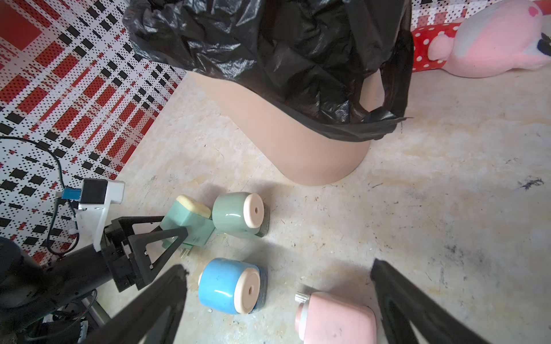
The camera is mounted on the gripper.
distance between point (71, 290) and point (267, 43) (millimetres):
360
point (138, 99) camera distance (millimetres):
696
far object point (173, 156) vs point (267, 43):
point (173, 156)
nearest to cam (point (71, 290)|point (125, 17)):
point (125, 17)
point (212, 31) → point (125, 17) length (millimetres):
75
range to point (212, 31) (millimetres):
121
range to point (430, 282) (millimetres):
235
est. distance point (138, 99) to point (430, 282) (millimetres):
905
